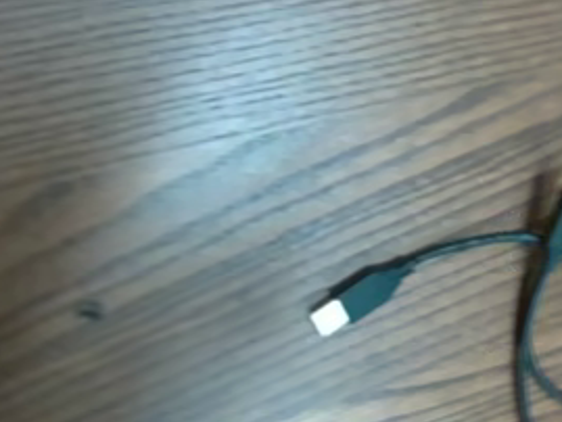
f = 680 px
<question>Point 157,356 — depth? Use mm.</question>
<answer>278 mm.</answer>
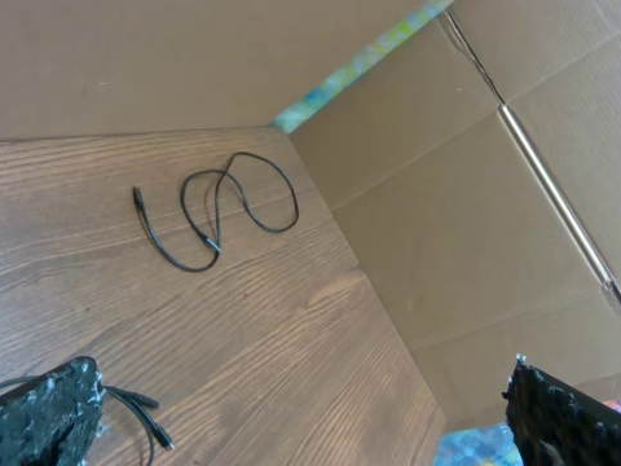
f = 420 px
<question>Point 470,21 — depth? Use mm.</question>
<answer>779 mm.</answer>
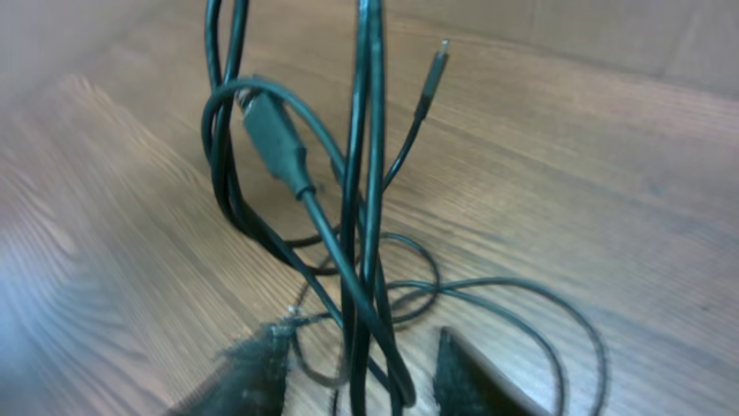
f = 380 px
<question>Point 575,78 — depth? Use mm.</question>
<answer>419 mm.</answer>
